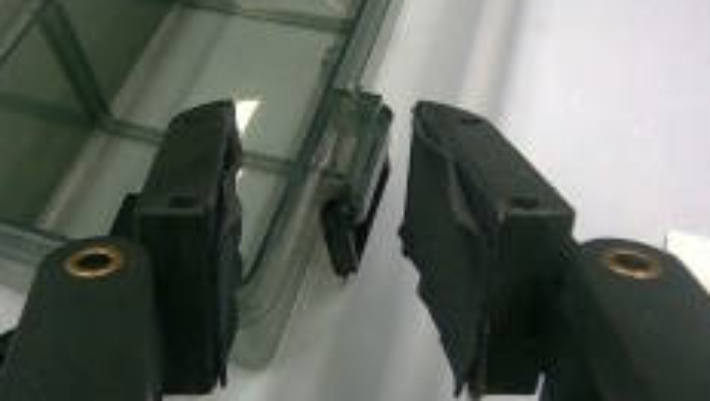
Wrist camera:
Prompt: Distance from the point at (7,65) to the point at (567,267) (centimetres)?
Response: The distance is about 11.3 centimetres.

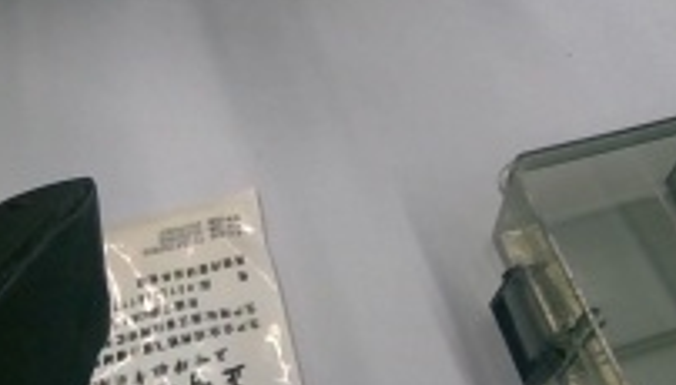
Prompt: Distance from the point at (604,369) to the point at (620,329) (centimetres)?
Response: The distance is about 5.3 centimetres.

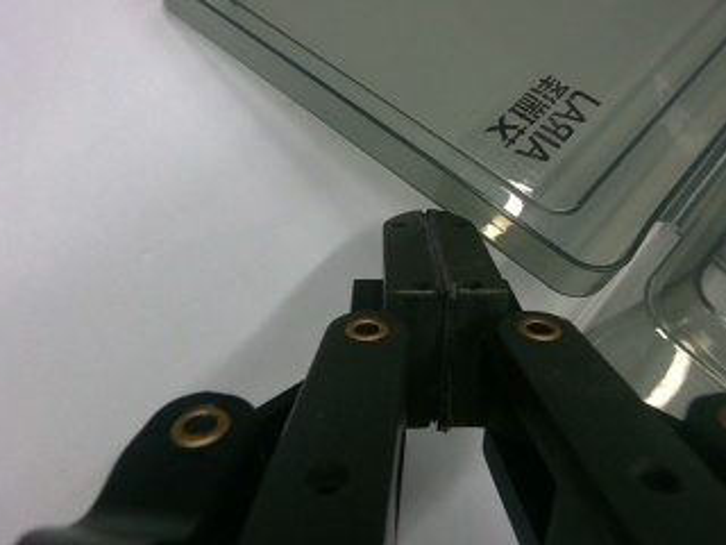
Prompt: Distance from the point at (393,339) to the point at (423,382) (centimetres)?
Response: The distance is about 1.6 centimetres.

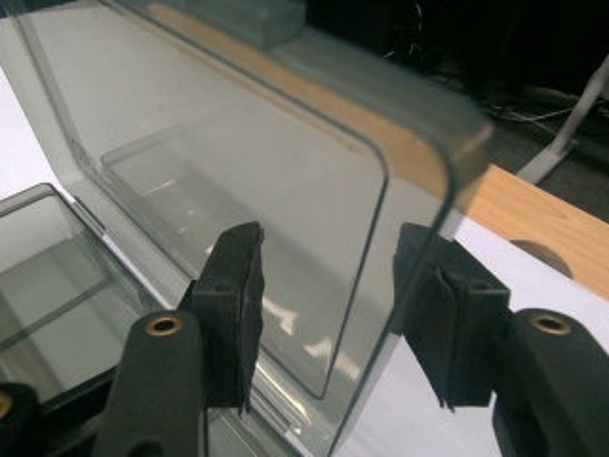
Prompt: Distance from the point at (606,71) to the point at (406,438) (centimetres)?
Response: The distance is about 142.2 centimetres.

